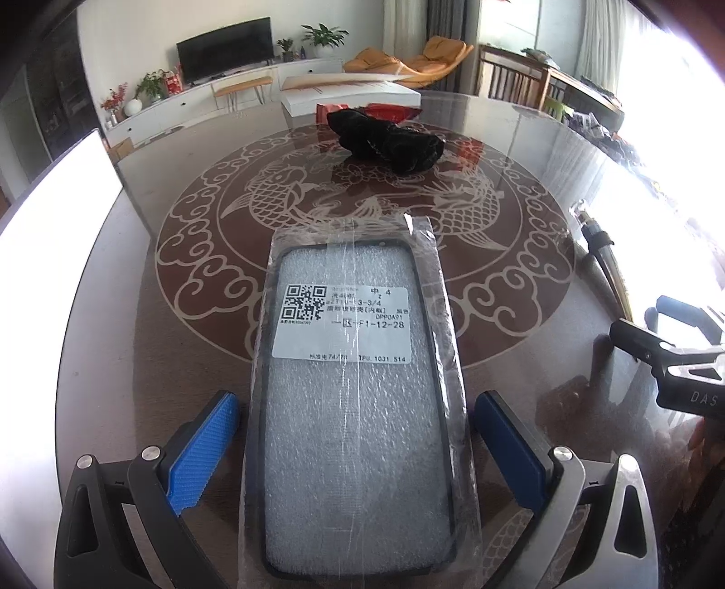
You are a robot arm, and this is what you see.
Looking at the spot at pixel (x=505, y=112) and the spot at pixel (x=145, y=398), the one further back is the spot at pixel (x=505, y=112).
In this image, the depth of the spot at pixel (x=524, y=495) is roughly 0.061 m.
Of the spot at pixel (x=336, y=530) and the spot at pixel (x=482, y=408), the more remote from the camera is the spot at pixel (x=482, y=408).
